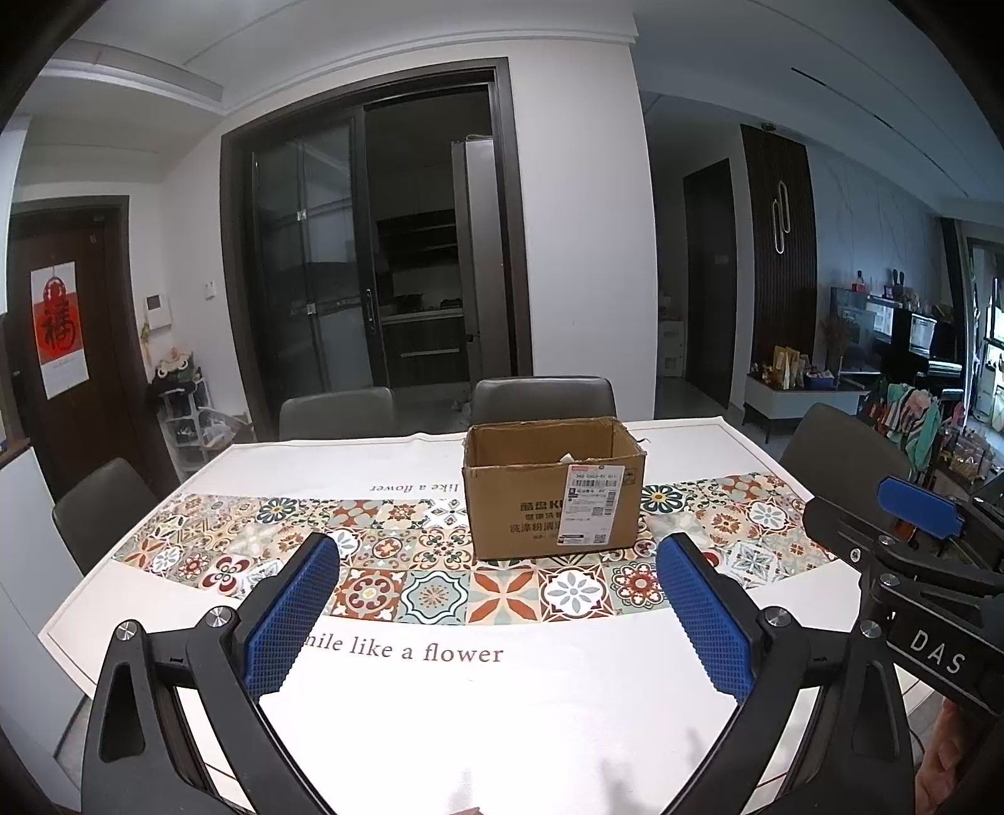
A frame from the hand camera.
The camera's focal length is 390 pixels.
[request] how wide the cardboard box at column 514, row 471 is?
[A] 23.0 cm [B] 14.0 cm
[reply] [A]
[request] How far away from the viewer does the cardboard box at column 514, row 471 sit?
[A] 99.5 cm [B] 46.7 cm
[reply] [B]
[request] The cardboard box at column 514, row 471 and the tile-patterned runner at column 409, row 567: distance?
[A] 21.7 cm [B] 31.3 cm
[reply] [A]
